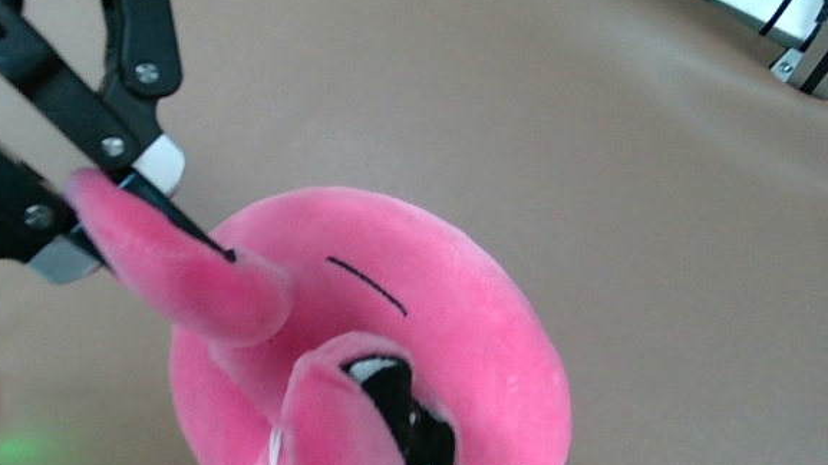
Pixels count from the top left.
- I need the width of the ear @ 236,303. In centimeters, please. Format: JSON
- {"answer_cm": 2.0}
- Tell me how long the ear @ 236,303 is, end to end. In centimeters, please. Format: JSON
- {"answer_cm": 5.9}
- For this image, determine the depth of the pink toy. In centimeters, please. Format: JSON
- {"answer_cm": 12.9}
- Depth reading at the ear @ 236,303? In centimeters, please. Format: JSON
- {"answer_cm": 14.5}
